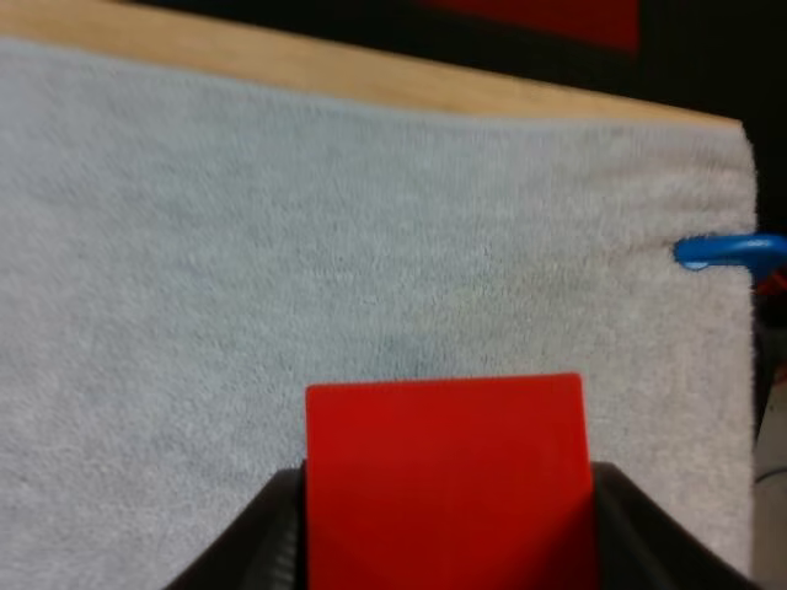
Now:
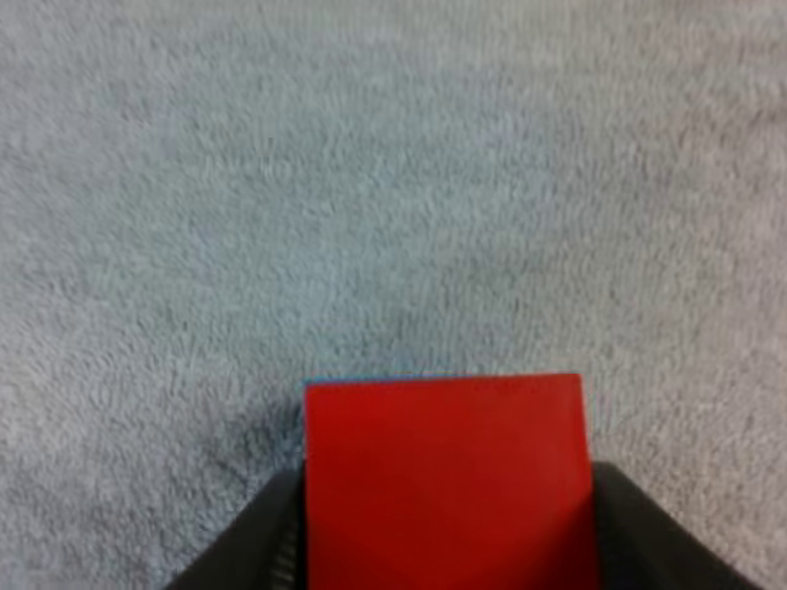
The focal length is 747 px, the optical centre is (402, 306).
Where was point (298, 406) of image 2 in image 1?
hidden
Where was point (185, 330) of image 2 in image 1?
[291, 369]
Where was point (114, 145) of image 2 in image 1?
[251, 262]
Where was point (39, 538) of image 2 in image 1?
[208, 489]
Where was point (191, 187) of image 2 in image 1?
[294, 286]
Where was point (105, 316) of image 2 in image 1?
[245, 360]
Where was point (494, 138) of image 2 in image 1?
[473, 259]
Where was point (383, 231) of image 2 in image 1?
[406, 313]
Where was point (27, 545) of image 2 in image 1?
[200, 492]
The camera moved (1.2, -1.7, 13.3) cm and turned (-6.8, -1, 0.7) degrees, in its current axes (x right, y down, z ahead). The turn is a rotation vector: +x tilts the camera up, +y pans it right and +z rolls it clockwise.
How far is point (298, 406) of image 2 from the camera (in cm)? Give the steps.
Same point in image 1: hidden, so can't triangulate
Depth by eye ≈ 18.8 cm
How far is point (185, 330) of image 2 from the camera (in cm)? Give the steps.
Same point in image 1: (291, 369)
Lens distortion: small
Without the rotation = (291, 369) rotated by (6.8, 1, -0.7) degrees = (305, 281)
Disparity in x = 305 - 185 = 120 px
Pixels from centre = 305 - 402 = -97 px
Depth = (focal length * move right - pixels from centre * move ahead) / disparity = (747 * 1.2 - (-97) * 13.3) / 120 = (896.4 - (-1290.1)) / 120 = 2186.5 / 120 = 18.2 cm
